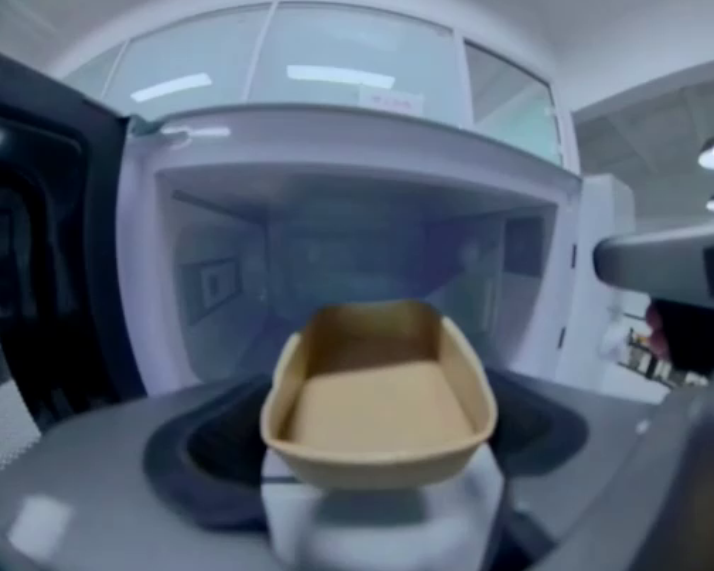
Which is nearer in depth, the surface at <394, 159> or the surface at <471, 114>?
the surface at <394, 159>
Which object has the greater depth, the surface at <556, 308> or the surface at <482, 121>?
the surface at <482, 121>
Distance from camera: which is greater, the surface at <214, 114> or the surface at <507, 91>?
the surface at <507, 91>
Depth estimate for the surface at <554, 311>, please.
around 14.4 cm
